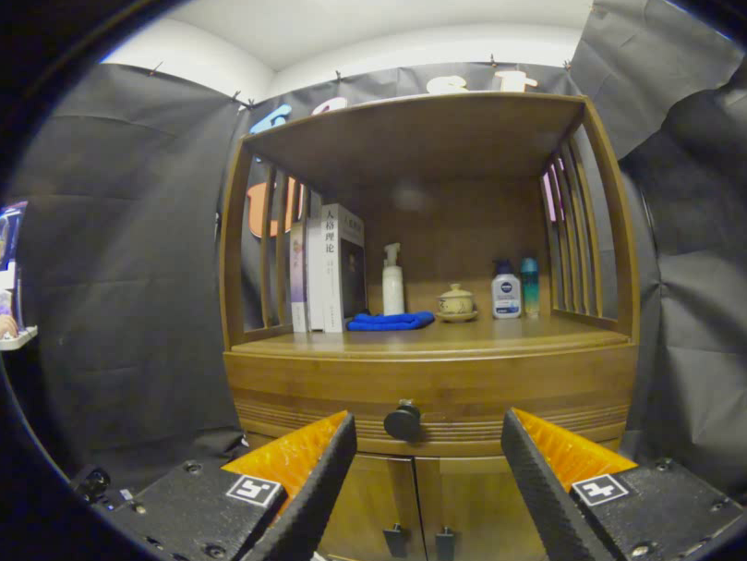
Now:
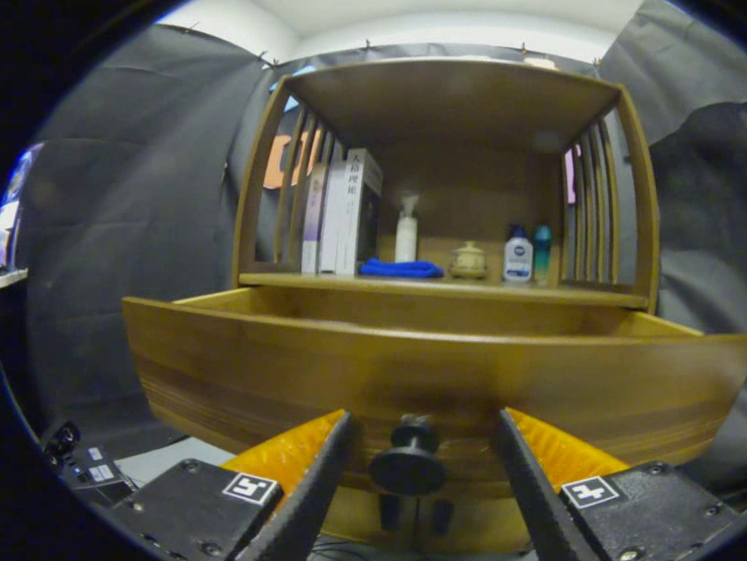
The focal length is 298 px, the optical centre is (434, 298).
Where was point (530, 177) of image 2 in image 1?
[510, 206]
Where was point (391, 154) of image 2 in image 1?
[370, 199]
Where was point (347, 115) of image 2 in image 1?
[317, 166]
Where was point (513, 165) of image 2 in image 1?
[492, 196]
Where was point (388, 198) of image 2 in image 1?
[370, 247]
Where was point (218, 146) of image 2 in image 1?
[207, 197]
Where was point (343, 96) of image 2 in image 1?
[307, 149]
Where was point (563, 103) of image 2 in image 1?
[527, 126]
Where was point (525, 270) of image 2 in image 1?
[515, 306]
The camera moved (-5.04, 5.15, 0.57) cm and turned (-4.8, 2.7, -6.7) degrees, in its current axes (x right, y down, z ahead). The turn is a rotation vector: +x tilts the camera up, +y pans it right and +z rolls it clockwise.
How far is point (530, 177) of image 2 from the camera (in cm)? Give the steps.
Same point in image 1: (510, 206)
Lens distortion: too large to triangulate
Depth by eye ≈ 62.3 cm
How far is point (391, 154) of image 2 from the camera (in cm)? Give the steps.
Same point in image 1: (370, 199)
Lens distortion: too large to triangulate
Depth by eye ≈ 64.4 cm
